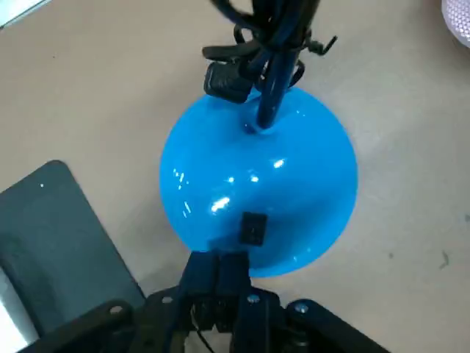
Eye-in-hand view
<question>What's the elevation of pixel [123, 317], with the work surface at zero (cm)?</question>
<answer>It's 11.2 centimeters up.</answer>
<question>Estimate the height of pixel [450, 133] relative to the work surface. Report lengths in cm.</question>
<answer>It's 0.0 centimeters up.</answer>
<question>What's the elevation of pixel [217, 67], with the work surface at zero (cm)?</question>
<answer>Its height is 5.4 centimeters.</answer>
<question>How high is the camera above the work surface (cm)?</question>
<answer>The camera is at 20.6 centimeters.</answer>
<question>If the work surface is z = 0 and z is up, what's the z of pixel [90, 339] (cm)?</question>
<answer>It's 11.9 centimeters up.</answer>
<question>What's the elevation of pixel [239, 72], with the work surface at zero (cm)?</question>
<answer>It's 6.4 centimeters up.</answer>
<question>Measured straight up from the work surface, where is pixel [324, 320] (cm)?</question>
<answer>It's 11.3 centimeters up.</answer>
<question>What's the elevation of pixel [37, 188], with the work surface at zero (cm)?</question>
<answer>It's 0.0 centimeters up.</answer>
